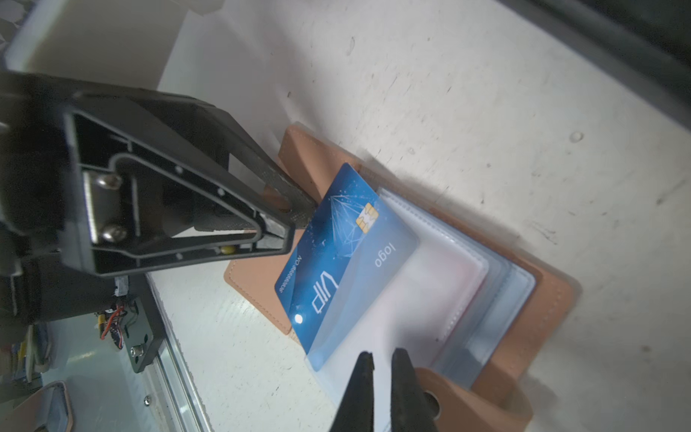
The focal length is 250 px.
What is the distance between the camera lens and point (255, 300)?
0.170m

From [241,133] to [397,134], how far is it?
0.081 m

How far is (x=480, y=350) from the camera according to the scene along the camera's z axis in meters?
0.092

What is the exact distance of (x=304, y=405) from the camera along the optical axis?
0.489 ft

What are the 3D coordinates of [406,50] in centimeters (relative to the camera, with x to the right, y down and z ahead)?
(2.8, -7.0, 11.5)

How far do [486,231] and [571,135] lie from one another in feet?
0.136

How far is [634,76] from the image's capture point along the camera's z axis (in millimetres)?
75

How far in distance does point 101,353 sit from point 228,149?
38.0 centimetres

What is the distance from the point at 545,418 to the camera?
8.6cm

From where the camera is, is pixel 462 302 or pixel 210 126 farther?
pixel 210 126

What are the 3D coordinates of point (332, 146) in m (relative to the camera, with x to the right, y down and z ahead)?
(-0.006, -0.035, 0.137)

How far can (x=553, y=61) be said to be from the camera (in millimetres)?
86

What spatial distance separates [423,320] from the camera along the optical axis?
0.097 m

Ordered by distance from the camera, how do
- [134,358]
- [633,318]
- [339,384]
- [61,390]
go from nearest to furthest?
[633,318]
[339,384]
[134,358]
[61,390]

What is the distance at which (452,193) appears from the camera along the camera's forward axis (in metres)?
0.104

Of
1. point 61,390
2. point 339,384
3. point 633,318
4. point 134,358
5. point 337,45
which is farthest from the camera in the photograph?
point 61,390

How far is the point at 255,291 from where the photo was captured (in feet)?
0.558

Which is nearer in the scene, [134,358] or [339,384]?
[339,384]

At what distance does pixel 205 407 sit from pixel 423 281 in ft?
0.717

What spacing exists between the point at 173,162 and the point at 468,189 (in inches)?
4.56

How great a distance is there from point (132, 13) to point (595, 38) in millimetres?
173

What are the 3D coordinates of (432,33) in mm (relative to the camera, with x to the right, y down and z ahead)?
(38, -74, 108)

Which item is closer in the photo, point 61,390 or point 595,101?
point 595,101
